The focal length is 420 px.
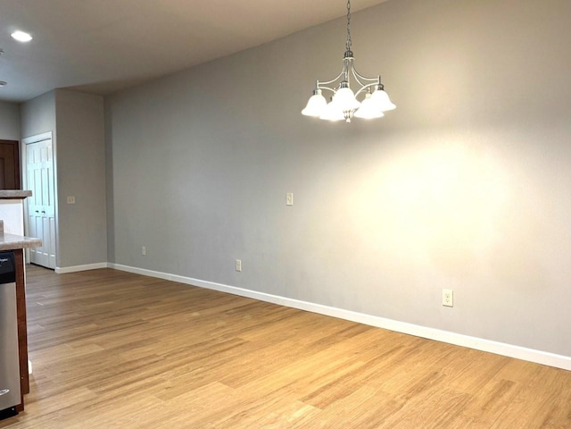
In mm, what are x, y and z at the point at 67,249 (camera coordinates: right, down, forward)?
(-3187, 515, 6098)

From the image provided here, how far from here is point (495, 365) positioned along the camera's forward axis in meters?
2.74

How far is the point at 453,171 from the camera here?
308 centimetres

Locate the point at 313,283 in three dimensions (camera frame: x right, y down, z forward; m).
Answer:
(0.27, 0.66, 3.99)

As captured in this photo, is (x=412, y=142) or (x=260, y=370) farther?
(x=412, y=142)

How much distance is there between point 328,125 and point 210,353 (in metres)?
2.19

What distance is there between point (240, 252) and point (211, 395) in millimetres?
2366

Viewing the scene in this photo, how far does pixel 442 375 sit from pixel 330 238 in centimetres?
158

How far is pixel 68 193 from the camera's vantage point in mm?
6117

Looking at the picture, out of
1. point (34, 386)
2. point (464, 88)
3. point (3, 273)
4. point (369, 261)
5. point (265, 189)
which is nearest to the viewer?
point (3, 273)

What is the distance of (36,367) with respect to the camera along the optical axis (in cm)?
271

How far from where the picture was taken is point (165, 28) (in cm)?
385

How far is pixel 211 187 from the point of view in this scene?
491 cm

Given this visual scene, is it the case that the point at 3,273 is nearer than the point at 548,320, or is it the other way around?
the point at 3,273

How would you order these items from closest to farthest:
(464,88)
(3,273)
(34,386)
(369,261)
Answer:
(3,273) → (34,386) → (464,88) → (369,261)

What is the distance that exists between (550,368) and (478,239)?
0.92m

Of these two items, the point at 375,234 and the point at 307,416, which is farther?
the point at 375,234

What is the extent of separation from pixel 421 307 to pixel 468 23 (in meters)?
2.13

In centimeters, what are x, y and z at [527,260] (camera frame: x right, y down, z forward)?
(163, 31, 280)

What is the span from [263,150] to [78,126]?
3442 millimetres

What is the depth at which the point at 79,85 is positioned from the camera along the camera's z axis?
18.9 feet

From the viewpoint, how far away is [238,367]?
8.91 ft

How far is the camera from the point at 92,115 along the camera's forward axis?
6.33 meters
